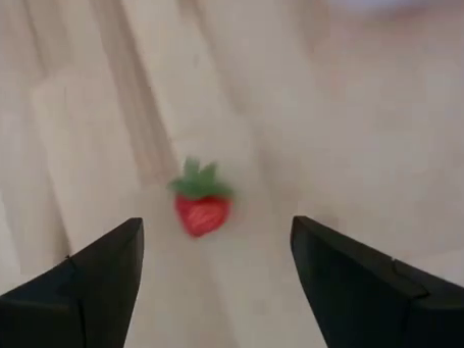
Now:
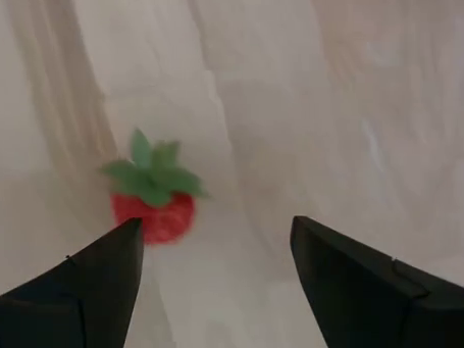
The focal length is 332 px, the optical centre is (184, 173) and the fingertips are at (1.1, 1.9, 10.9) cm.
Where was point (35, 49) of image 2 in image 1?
[132, 114]
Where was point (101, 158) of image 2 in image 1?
[171, 179]
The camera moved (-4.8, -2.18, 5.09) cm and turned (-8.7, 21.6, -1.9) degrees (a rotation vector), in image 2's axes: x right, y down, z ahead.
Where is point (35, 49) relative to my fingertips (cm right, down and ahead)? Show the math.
In image 1: (132, 114)
Lens distortion: small
Corrected for the turn = (132, 114) rotated by (8.7, -21.6, 1.9) degrees = (-14, 42)
Disparity in x = -14 - 35 = -49 px
Pixels from centre = -14 - 184 = -198 px
Depth = (focal length × move right - pixels from centre × move ahead) / disparity = (332 × (-4.8) - (-198) × 5.09) / (-49) = (-1593.6 - (-1007.82)) / (-49) = -585.78 / (-49) = 12.0 cm
Right of the camera = (x - centre x) × depth / focal length = (35 - 184) × 12.0 / 332 = -5.4 cm
Down from the camera = (y - centre y) × depth / focal length = (49 - 173) × 12.0 / 332 = -4.5 cm
From the fingertips = (right, down, depth) - fingertips = (-5.4, -4.5, 12.0) - (1.1, 1.9, 10.9) = (-6.5, -6.4, 1.1) cm
Is that point where the fingertips would close? no
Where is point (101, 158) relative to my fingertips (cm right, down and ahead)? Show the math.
In image 1: (171, 179)
Lens distortion: small
Corrected for the turn = (171, 179) rotated by (8.7, -21.6, 1.9) degrees = (37, 123)
Disparity in x = 37 - 101 = -64 px
Pixels from centre = 37 - 184 = -147 px
Depth = (focal length × move right - pixels from centre × move ahead) / disparity = (332 × (-4.8) - (-147) × 5.09) / (-64) = (-1593.6 - (-748.23)) / (-64) = -845.37 / (-64) = 13.2 cm
Right of the camera = (x - centre x) × depth / focal length = (101 - 184) × 13.2 / 332 = -3.3 cm
Down from the camera = (y - centre y) × depth / focal length = (158 - 173) × 13.2 / 332 = -0.6 cm
From the fingertips = (right, down, depth) - fingertips = (-3.3, -0.6, 13.2) - (1.1, 1.9, 10.9) = (-4.4, -2.5, 2.3) cm
Is that point where the fingertips would close? no
